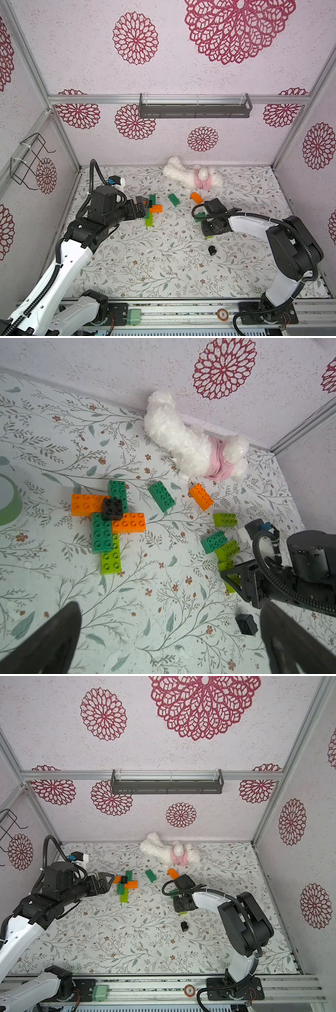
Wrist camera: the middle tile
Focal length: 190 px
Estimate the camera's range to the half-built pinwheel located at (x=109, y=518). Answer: ~12.9 inches
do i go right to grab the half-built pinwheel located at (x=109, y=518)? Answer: no
